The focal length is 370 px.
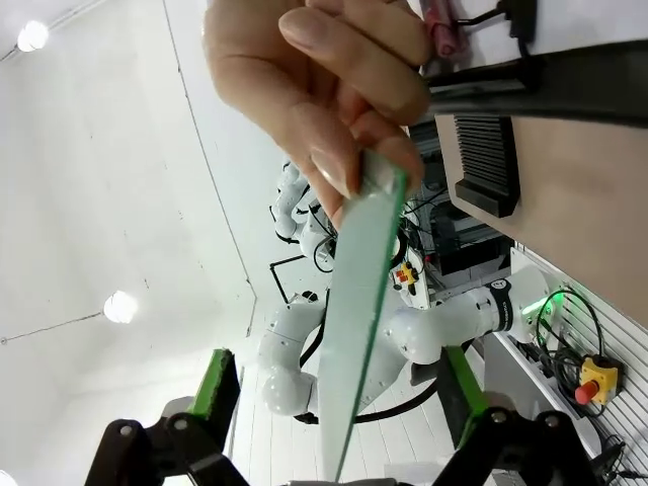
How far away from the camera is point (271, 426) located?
334.3cm

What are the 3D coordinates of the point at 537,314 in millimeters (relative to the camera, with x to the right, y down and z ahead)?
(499, 149, 749)

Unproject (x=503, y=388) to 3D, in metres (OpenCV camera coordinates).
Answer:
(0.580, 0.445, 1.028)

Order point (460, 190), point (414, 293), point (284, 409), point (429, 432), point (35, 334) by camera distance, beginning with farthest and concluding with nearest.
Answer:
1. point (35, 334)
2. point (429, 432)
3. point (414, 293)
4. point (284, 409)
5. point (460, 190)

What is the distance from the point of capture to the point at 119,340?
17.023 ft

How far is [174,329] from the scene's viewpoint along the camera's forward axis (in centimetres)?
529.5

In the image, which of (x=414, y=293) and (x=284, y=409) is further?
(x=414, y=293)

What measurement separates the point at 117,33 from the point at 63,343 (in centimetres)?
464.7

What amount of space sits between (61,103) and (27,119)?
0.700 meters

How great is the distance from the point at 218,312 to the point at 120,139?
3.052 m

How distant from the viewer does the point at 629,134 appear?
27.9 centimetres

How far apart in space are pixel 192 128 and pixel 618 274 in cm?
496.2

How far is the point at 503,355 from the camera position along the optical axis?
3.254 ft

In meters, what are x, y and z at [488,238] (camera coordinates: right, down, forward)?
(1.095, -0.085, 2.274)

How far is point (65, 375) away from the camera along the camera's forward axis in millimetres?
4310

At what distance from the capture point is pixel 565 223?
0.455m

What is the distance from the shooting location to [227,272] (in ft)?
18.006

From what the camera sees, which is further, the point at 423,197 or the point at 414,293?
the point at 414,293

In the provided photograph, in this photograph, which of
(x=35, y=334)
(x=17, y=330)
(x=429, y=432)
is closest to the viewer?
(x=429, y=432)

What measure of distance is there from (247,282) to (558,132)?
5441mm

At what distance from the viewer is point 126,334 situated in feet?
17.530

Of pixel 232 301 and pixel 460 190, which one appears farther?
pixel 232 301

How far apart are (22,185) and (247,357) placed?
4.492m
